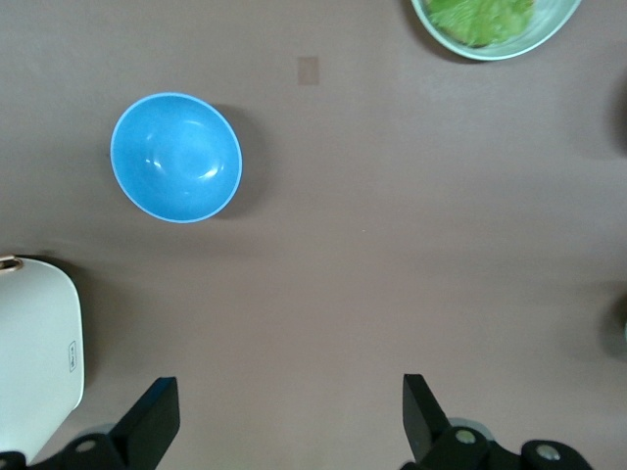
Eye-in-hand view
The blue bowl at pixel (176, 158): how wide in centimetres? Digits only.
13.3
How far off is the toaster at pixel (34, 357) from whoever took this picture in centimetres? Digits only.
40.2
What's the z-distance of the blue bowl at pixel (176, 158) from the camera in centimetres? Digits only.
43.6
